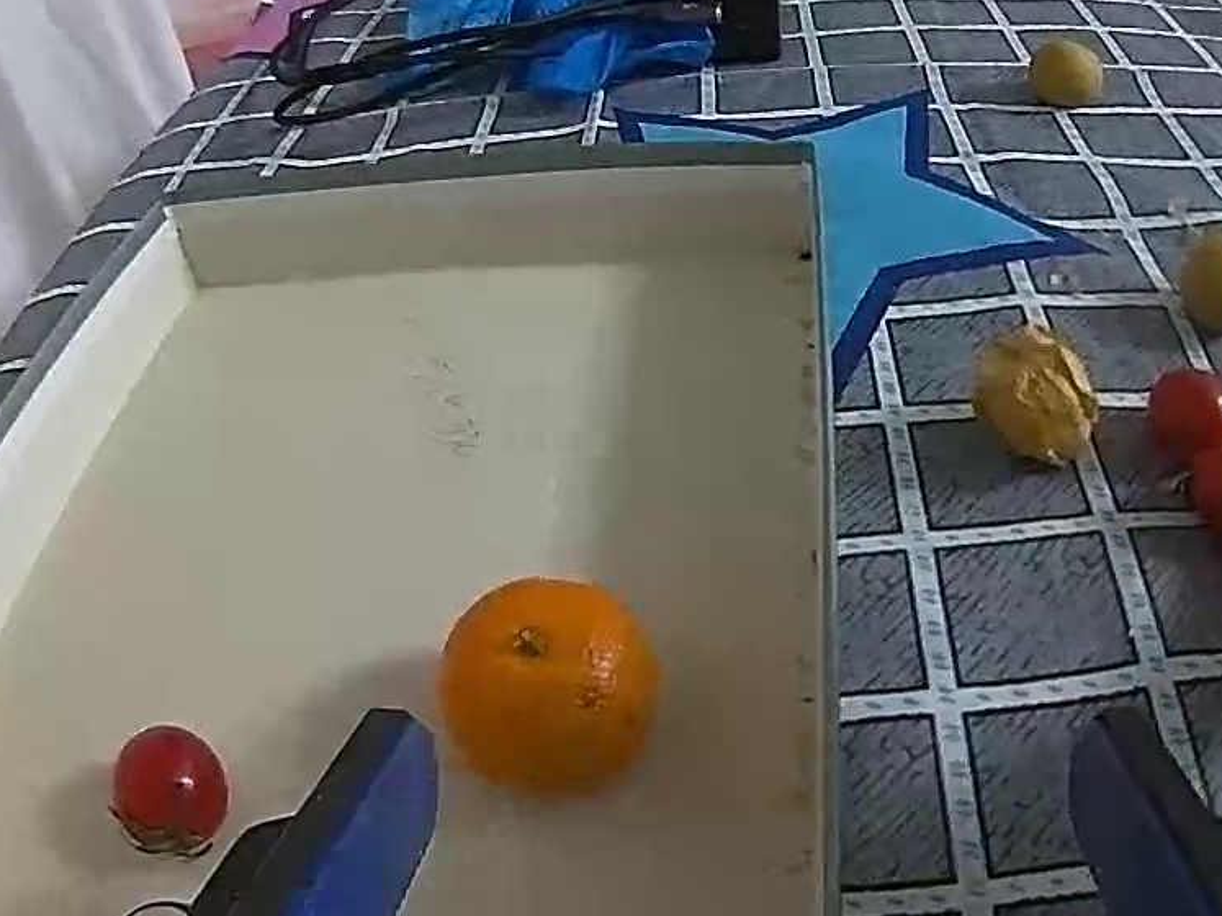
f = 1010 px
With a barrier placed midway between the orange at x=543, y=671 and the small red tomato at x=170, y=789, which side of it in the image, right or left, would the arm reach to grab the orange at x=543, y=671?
Right.
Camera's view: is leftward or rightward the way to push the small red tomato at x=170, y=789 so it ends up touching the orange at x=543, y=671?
Rightward.
